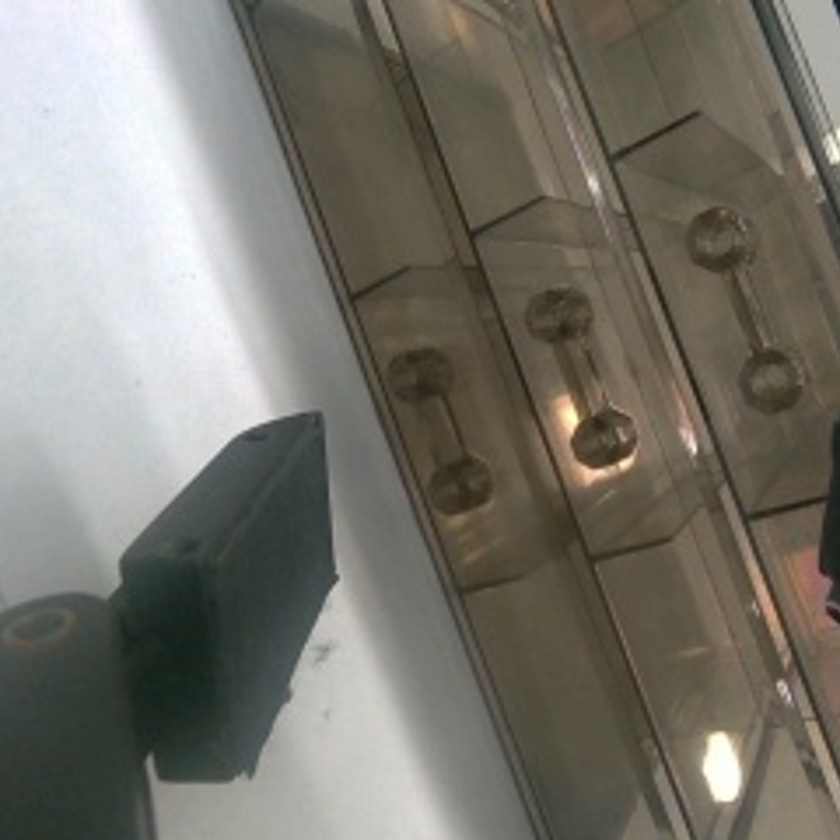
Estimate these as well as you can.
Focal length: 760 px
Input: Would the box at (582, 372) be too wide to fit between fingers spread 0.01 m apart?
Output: yes
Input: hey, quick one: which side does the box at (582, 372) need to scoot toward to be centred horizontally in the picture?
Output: left
